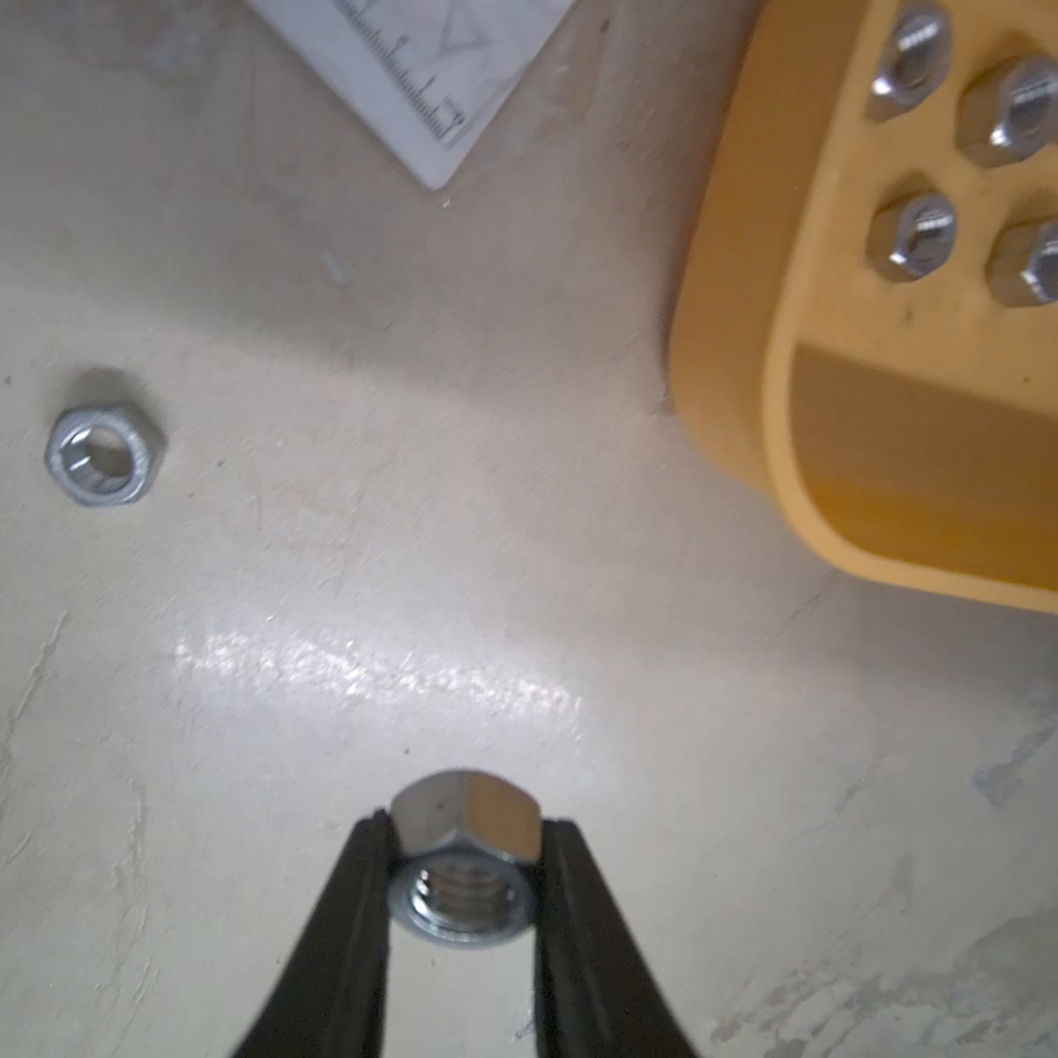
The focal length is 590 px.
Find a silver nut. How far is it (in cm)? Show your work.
Pixel: (464, 829)
Endpoints: (398, 857), (538, 860)
Size in pixels = √((538 − 398)² + (860 − 857)²) = 140 px
True size ≈ 1.9 cm
Depth = focal length × true size ÷ size in pixels = 590 × 1.9 ÷ 140 = 8.0 cm
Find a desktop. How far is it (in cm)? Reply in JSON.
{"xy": [385, 659], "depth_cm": 19.2}
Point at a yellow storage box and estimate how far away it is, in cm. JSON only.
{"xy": [776, 412], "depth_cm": 12.2}
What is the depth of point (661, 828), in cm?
23.7
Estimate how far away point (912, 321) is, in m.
0.191
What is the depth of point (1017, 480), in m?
0.218
